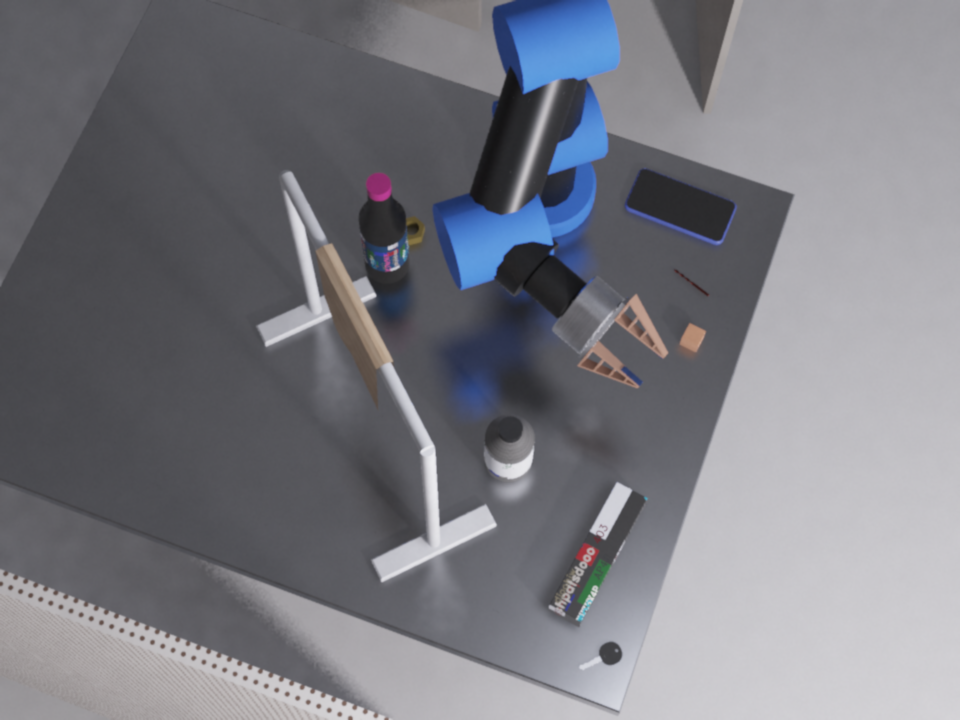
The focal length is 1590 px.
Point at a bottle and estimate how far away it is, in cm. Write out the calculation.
Location: (508, 448)
Opposite edges: (484, 446), (532, 450)
Span in pixels = sqrt((532 - 484)^2 + (450 - 446)^2) = 48 px
Physical span ≈ 5.9 cm
Depth = focal length * physical span / span in pixels = 1590 * 5.9 / 48 = 195.4 cm
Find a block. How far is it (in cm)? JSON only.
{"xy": [692, 337], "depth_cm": 207.5}
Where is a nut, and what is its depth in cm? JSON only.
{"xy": [417, 225], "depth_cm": 214.3}
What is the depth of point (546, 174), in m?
1.871
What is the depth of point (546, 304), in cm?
188.6
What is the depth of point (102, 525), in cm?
265.9
